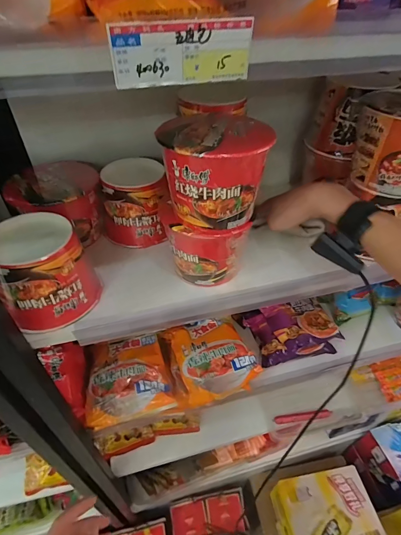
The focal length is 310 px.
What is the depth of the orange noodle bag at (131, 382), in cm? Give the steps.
Endpoints: (85, 407), (173, 387)
Real size ≈ 17.5 cm
Size in the image = √((173 - 85)² + (407 - 387)²) = 90 px
Distance = focal length × real size / size in the image = 310 × 17.5 / 90 = 60.3 cm
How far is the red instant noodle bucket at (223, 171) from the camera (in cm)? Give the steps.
Endpoints: (155, 138), (276, 138)
Real size ≈ 14.6 cm
Size in the image = 276 - 155 = 121 px
Distance = focal length × real size / size in the image = 310 × 14.6 / 121 = 37.4 cm
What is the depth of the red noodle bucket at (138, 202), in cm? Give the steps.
Endpoints: (135, 157), (135, 248)
Real size ≈ 15.3 cm
Size in the image = 248 - 157 = 91 px
Distance = focal length × real size / size in the image = 310 × 15.3 / 91 = 52.1 cm
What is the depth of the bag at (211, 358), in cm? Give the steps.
Endpoints: (173, 378), (258, 356)
Real size ≈ 17.9 cm
Size in the image = √((258 - 173)² + (378 - 356)²) = 88 px
Distance = focal length × real size / size in the image = 310 × 17.9 / 88 = 63.1 cm
